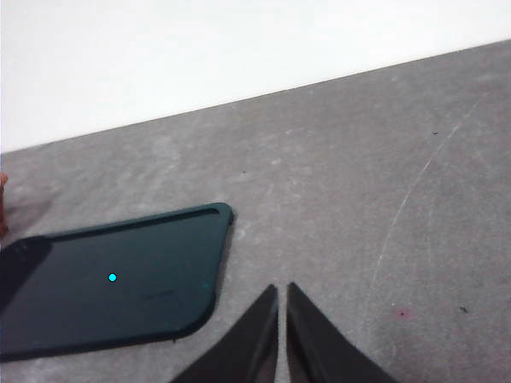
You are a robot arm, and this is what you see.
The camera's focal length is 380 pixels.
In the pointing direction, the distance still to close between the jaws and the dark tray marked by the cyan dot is 195 mm.
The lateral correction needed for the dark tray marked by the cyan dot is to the left.
